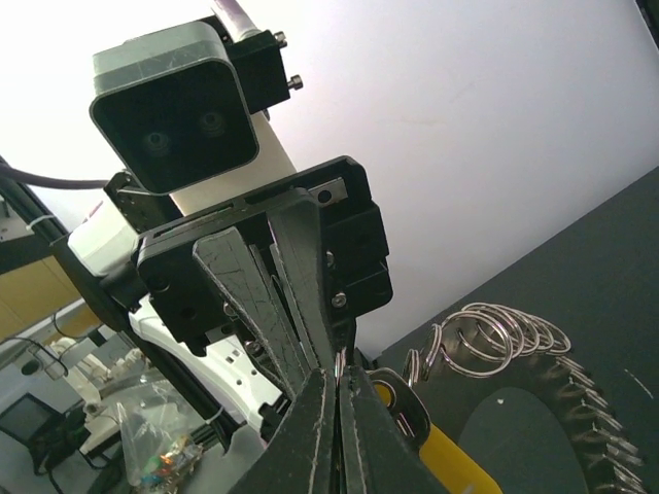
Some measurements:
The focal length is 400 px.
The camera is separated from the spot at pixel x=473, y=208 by 71 cm.
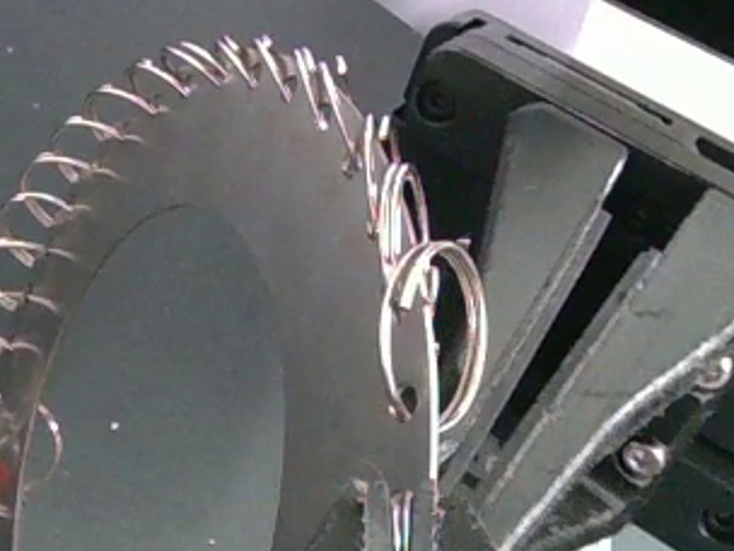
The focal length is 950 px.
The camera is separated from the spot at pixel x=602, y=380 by 12 cm.
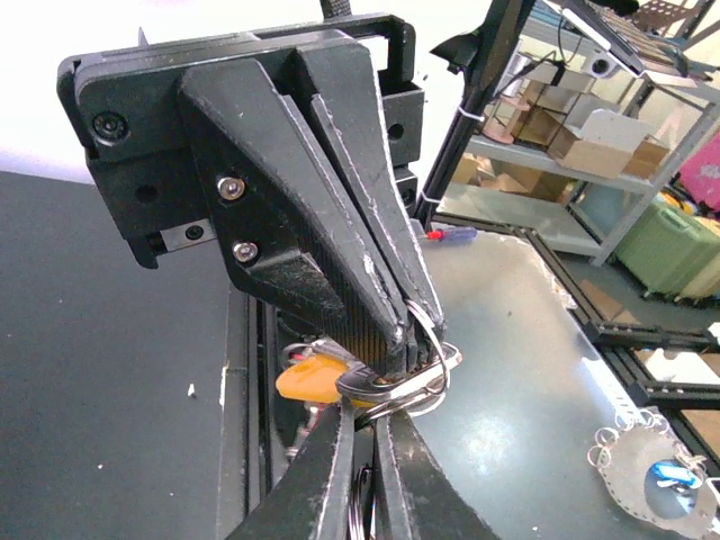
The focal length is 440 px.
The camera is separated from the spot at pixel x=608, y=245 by 288 cm.
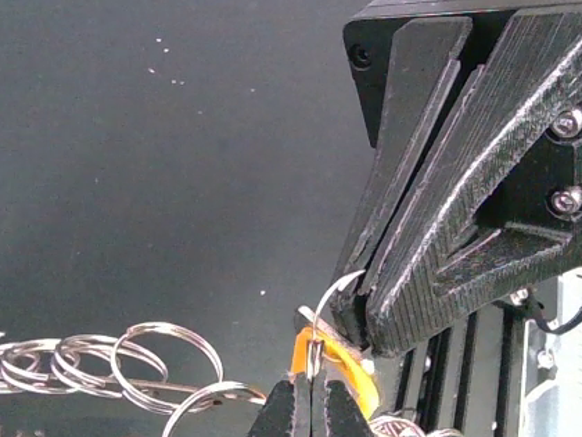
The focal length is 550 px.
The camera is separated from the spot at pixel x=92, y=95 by 43 cm.
